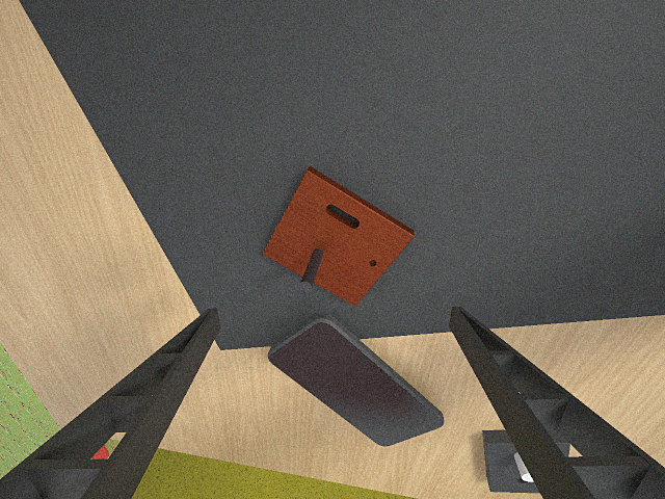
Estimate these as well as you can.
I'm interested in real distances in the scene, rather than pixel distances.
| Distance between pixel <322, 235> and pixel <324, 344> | 3.4 in |
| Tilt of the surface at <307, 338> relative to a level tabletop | 0° |
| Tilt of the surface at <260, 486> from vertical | 0° |
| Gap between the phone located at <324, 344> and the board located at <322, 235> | 0.9 in |
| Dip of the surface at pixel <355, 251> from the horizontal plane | 0° |
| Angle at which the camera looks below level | 60° |
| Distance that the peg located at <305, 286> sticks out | 1.3 in |
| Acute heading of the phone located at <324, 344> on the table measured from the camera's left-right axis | 45° |
